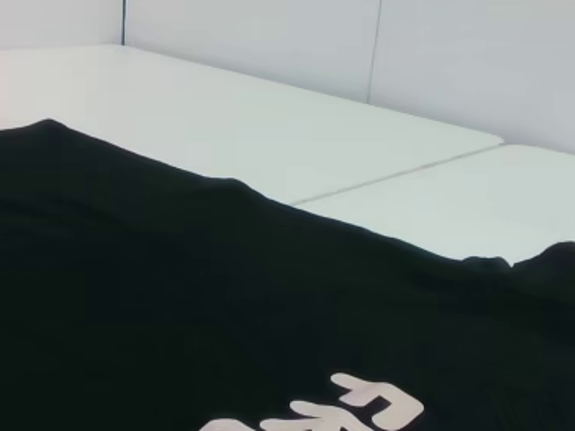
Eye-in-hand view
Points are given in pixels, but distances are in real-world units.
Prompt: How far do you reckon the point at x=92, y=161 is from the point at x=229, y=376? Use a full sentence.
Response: Going straight from the point at x=92, y=161 to the point at x=229, y=376 covers 33.3 cm.

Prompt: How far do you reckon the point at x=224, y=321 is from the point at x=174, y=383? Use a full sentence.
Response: Going straight from the point at x=224, y=321 to the point at x=174, y=383 covers 7.1 cm.

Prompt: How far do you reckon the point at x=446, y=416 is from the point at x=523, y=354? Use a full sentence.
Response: Going straight from the point at x=446, y=416 to the point at x=523, y=354 covers 8.3 cm.

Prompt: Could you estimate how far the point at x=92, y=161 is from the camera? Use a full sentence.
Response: The depth of the point at x=92, y=161 is 71.2 cm.

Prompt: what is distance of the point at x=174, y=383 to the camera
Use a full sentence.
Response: The distance from the camera to the point at x=174, y=383 is 41.1 cm.

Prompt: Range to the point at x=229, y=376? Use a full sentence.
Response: The point at x=229, y=376 lies at roughly 42.1 cm from the camera.

